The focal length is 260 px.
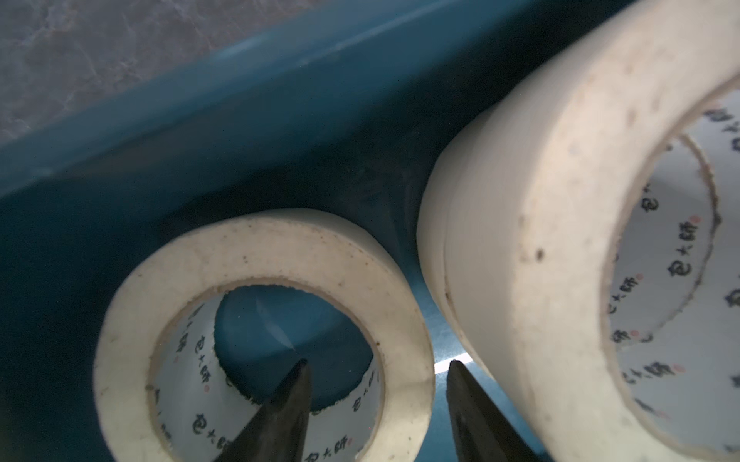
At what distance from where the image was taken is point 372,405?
0.10 m

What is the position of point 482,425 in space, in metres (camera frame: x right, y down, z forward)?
(0.026, 0.046, 0.064)

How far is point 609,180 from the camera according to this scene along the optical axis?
0.146ft

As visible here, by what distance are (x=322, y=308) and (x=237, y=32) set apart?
0.12 m

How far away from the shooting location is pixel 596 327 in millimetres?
48

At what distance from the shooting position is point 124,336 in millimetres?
80

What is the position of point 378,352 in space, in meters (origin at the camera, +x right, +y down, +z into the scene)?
(0.001, 0.038, 0.086)

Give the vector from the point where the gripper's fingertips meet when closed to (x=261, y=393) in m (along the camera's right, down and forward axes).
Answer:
(-0.056, 0.025, 0.030)

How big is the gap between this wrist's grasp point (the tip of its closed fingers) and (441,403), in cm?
6.0

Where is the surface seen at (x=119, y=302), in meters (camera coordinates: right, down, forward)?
(-0.078, 0.021, 0.078)

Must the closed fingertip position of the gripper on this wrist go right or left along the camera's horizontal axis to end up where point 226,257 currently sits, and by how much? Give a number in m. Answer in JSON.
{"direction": "left", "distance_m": 0.045}

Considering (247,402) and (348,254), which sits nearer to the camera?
(348,254)

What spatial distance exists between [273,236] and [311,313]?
5.6 centimetres

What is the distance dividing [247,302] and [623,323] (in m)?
0.16

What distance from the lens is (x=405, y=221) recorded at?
0.380ft

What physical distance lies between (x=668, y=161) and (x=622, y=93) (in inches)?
3.13

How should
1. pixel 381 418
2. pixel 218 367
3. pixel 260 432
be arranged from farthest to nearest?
pixel 218 367
pixel 381 418
pixel 260 432

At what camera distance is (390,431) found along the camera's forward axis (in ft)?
0.30

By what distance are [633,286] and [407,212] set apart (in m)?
0.10

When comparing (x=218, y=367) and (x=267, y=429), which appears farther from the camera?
(x=218, y=367)

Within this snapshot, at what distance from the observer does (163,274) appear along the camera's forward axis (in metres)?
0.08

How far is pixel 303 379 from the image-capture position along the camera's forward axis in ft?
0.29

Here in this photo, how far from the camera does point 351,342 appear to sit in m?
0.12

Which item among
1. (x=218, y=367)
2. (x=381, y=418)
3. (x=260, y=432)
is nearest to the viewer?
(x=260, y=432)

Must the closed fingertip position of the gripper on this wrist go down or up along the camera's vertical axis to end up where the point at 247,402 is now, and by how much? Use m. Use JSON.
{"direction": "down", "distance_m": 0.027}
